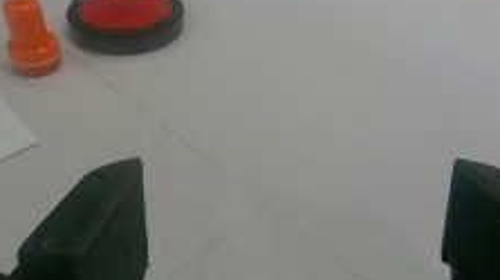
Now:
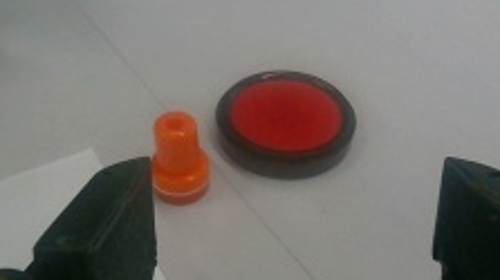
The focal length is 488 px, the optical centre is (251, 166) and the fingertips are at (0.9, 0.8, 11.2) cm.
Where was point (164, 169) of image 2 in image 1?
[16, 43]
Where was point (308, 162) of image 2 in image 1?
[144, 38]
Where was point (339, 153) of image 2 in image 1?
[172, 32]
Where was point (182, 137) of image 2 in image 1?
[27, 11]
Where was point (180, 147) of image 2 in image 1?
[27, 20]
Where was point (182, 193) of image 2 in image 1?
[36, 64]
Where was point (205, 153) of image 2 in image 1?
[54, 36]
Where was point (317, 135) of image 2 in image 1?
[151, 19]
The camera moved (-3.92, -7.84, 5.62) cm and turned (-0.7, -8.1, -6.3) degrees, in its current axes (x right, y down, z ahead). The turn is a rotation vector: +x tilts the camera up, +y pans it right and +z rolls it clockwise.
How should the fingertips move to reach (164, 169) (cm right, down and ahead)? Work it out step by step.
Match in image 1: (16, 43)
Lens distortion: small
Without the rotation = (16, 43) rotated by (0.7, 8.1, 6.3) degrees = (109, 23)
Parallax in y = 23 - 169 = -146 px
Pixels from centre = 23 - 166 = -143 px
Depth = (focal length · move down - pixels from centre · move ahead) / parallax = (488 · (-7.84) - (-143) · 5.62) / (-146) = (-3825.92 - (-803.66)) / (-146) = -3022.26 / (-146) = 20.7 cm
Right of the camera = (x - centre x) · depth / focal length = (164 - 251) · 20.7 / 488 = -3.7 cm
Down from the camera = (y - centre y) · depth / focal length = (169 - 166) · 20.7 / 488 = 0.1 cm
Offset = (right, down, depth) - fingertips = (-3.7, 0.1, 20.7) - (0.9, 0.8, 11.2) = (-4.6, -0.7, 9.5) cm
Would the fingertips close on that exact spot? no
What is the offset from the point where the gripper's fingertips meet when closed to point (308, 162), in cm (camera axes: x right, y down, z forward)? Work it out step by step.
Match in image 1: (144, 38)
Lens distortion: small
Without the rotation = (144, 38) rotated by (0.7, 8.1, 6.3) degrees = (229, 27)
Parallax in y = 27 - 162 = -135 px
Pixels from centre = 27 - 166 = -139 px
Depth = (focal length · move down - pixels from centre · move ahead) / parallax = (488 · (-7.84) - (-139) · 5.62) / (-135) = (-3825.92 - (-781.18)) / (-135) = -3044.74 / (-135) = 22.6 cm
Right of the camera = (x - centre x) · depth / focal length = (308 - 251) · 22.6 / 488 = 2.6 cm
Down from the camera = (y - centre y) · depth / focal length = (162 - 166) · 22.6 / 488 = -0.2 cm
Offset = (right, down, depth) - fingertips = (2.6, -0.2, 22.6) - (0.9, 0.8, 11.2) = (1.7, -1.0, 11.4) cm
Would the fingertips close on that exact spot? no
